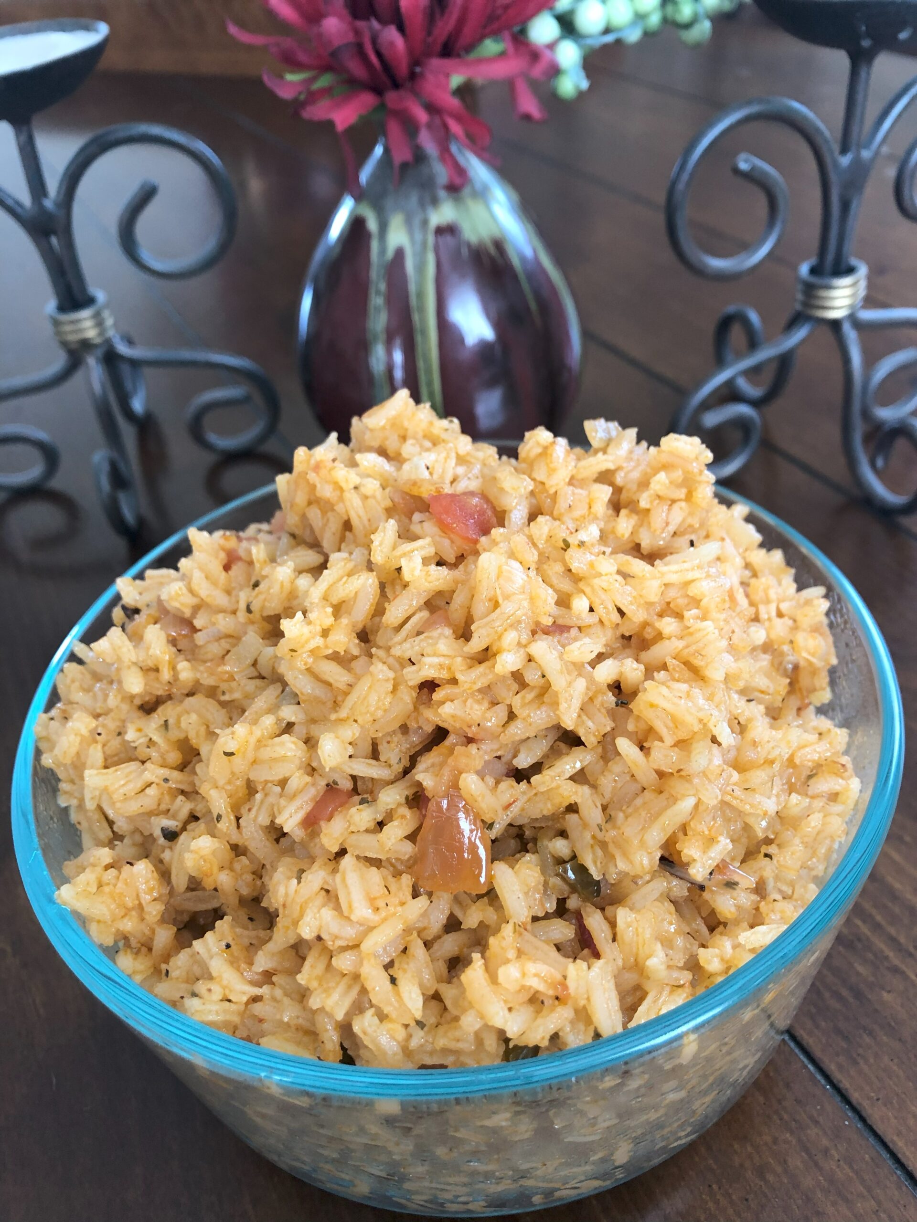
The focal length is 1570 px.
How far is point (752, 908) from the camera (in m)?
0.274
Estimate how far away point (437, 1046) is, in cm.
25.8
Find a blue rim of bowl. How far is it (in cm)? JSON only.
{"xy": [483, 1077], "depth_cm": 24.2}
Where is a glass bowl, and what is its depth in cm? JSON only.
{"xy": [520, 1099], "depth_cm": 24.3}
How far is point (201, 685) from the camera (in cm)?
30.7
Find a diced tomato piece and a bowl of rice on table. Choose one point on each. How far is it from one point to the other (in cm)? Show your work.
Diced tomato piece: at (453, 848), depth ≈ 26.8 cm
Bowl of rice on table: at (466, 808), depth ≈ 27.0 cm
Difference across the image ≈ 0.7 cm
Depth difference = 27.0 − 26.8 = 0.2 cm
Straight-line distance = √(difference across the image² + depth difference²) = √(0.7² + 0.2²) = 0.7 cm
